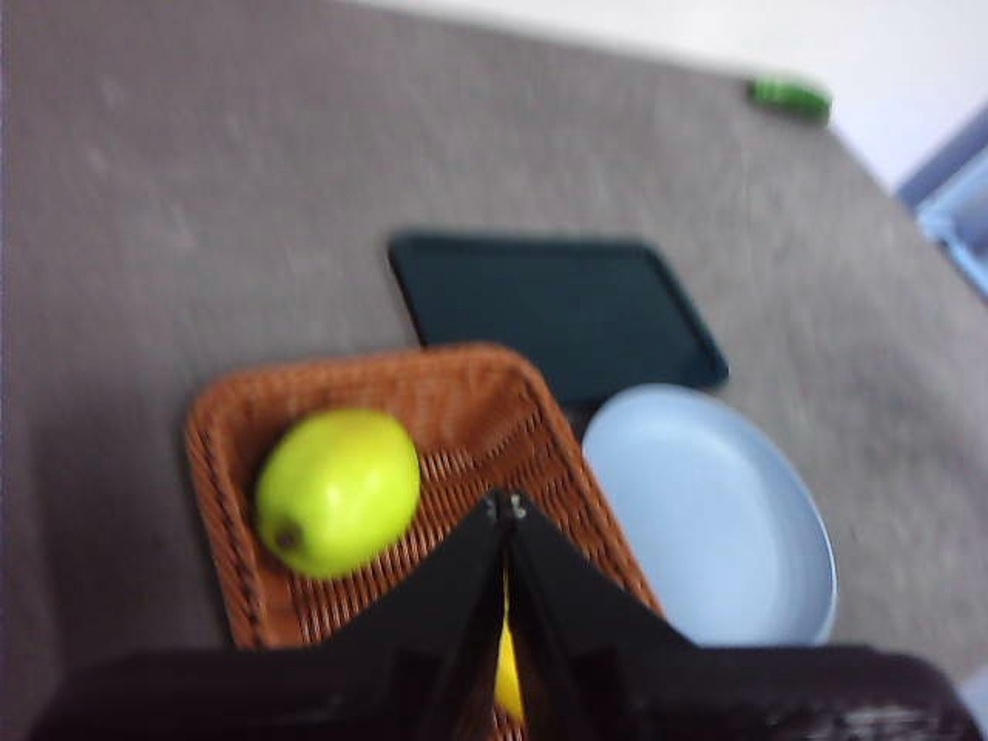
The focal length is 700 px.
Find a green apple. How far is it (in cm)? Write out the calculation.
Position in the image: (337, 485)
Opposite edges: (338, 409), (338, 575)
Size in the image = 575 - 409 = 166 px
Physical size: about 7.5 cm
Distance = focal length * physical size / size in the image = 700 * 7.5 / 166 = 31.6 cm
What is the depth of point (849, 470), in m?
0.598
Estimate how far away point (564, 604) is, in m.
0.088
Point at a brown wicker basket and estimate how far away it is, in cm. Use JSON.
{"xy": [479, 409], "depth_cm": 42.6}
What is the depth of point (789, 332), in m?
0.678
